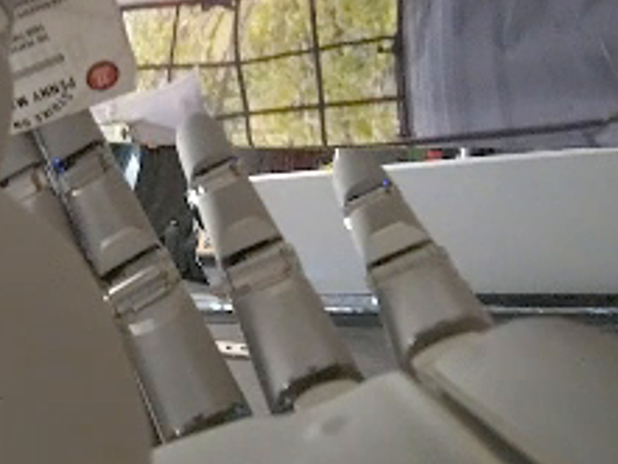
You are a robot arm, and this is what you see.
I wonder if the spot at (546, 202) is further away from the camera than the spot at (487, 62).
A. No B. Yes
B

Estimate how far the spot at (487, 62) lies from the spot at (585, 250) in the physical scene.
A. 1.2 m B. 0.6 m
A

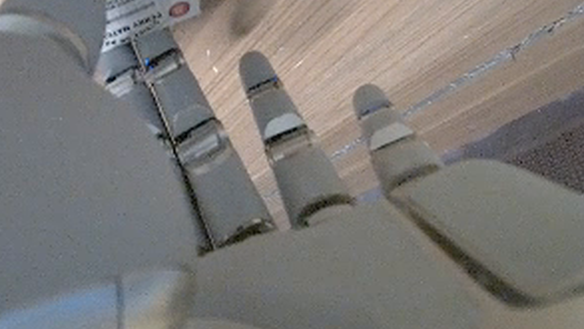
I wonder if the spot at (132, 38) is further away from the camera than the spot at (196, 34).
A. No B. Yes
A

